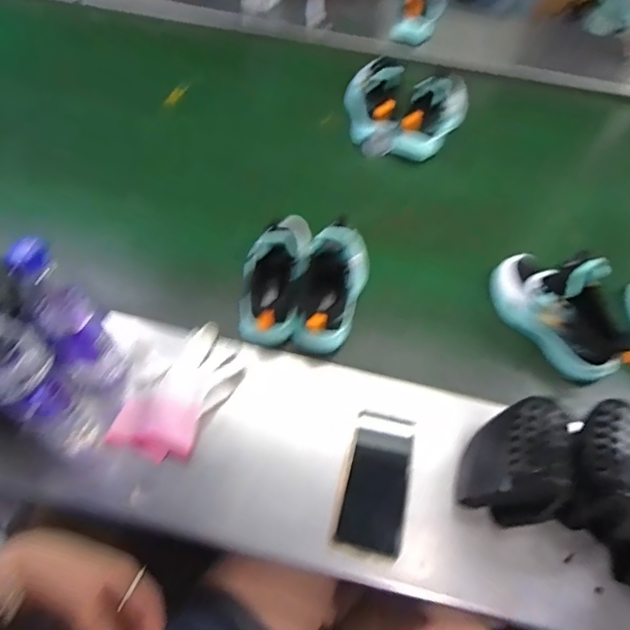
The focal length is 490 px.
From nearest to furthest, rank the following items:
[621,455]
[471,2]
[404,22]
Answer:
[621,455]
[404,22]
[471,2]

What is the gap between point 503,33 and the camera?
139.5 cm

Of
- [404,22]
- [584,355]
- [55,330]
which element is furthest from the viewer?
[404,22]

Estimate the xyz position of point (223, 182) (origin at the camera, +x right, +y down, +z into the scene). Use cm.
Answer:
(-16.3, -23.6, 87.8)

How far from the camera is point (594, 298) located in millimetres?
654

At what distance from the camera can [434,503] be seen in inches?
22.64

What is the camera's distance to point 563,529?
0.57 meters

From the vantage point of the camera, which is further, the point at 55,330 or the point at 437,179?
the point at 437,179

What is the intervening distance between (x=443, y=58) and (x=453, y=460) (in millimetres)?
1246

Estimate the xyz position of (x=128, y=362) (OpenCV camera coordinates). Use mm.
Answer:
(-237, 61, 626)

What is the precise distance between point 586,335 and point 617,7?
1.76 metres

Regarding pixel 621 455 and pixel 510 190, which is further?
pixel 510 190

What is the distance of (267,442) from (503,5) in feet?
4.60

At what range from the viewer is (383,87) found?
2.951 feet

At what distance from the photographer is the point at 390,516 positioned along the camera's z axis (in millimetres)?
549

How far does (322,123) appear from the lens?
0.96 metres

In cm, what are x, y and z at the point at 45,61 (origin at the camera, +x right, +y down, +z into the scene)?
(-56.0, -52.8, 102.5)

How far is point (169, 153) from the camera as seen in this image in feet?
2.59

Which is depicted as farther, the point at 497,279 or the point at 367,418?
the point at 497,279

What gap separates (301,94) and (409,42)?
0.33 m

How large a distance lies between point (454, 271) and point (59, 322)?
587mm

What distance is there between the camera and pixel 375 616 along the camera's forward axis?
0.66m

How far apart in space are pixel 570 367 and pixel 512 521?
0.23 meters
